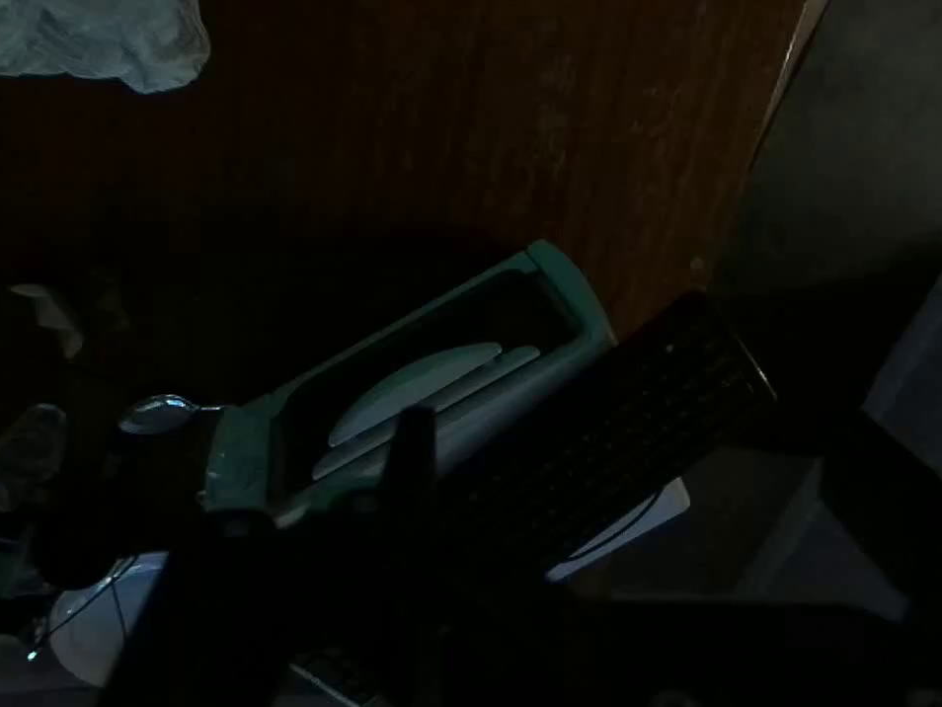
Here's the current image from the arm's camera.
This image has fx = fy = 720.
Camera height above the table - 647 mm
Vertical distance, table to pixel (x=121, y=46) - 16 mm
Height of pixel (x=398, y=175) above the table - 0 mm
